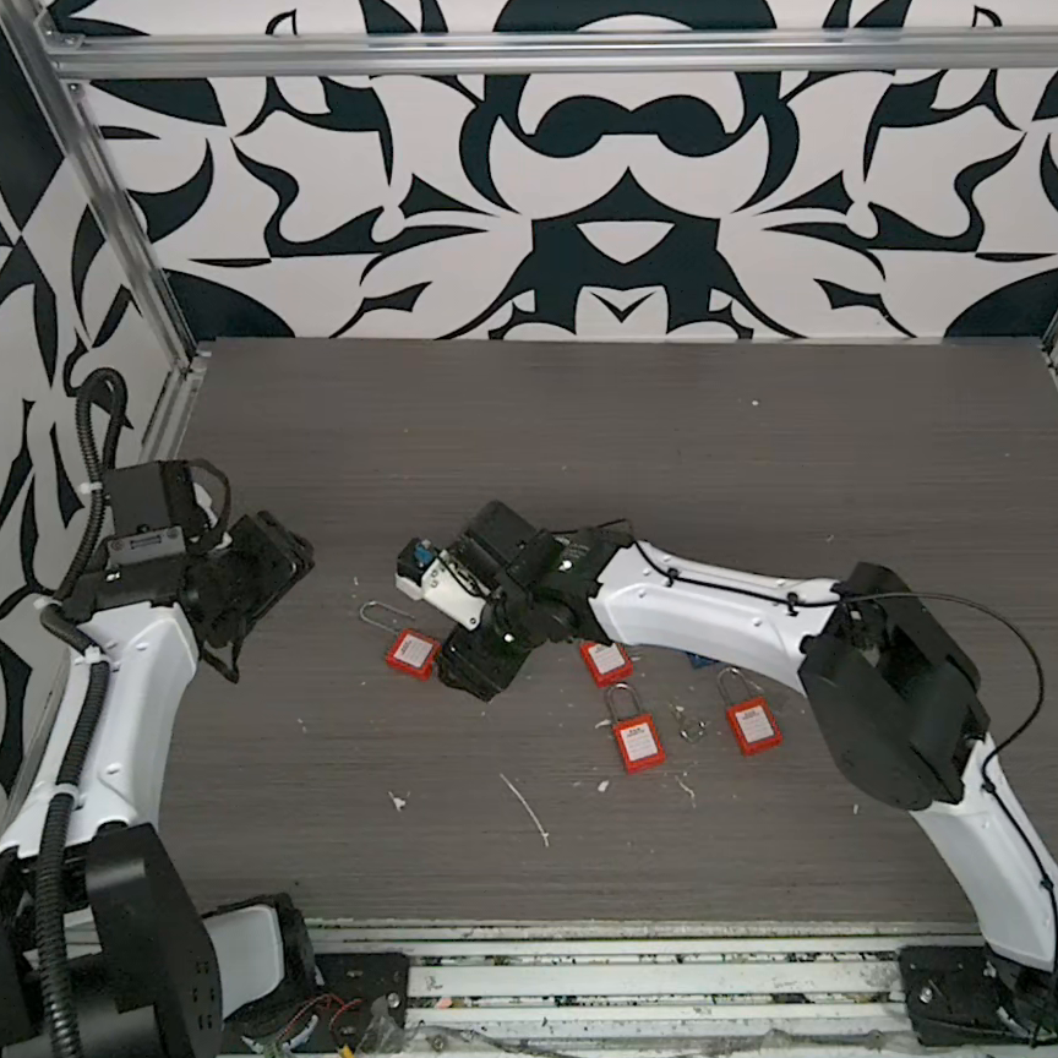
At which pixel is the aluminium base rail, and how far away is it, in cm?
(1047, 998), 65.1 cm
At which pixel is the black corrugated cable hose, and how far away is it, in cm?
(59, 621), 60.1 cm
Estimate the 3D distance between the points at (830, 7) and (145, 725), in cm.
89.4
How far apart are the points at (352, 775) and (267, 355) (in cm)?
60.9
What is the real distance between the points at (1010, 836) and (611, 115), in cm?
79.4
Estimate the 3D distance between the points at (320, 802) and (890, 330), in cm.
92.9
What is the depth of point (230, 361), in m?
1.251
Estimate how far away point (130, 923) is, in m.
0.410
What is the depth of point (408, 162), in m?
1.080
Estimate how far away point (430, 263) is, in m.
1.186
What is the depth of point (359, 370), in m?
1.262
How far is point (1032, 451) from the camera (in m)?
1.145
